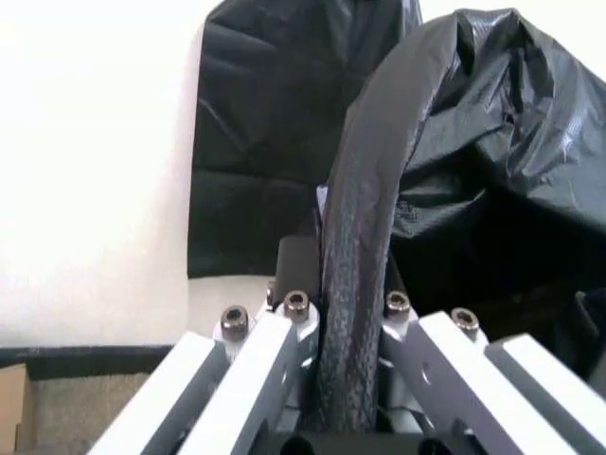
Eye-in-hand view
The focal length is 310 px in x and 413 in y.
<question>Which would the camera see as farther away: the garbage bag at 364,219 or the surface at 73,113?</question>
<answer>surface at 73,113</answer>
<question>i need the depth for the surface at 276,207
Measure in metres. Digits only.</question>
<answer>0.410</answer>
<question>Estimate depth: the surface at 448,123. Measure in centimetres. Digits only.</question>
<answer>14.3</answer>
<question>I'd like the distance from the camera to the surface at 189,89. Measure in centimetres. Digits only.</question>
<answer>34.2</answer>
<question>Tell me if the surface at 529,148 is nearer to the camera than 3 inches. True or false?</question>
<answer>False.</answer>
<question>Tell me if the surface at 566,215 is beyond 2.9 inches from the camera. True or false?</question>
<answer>True.</answer>
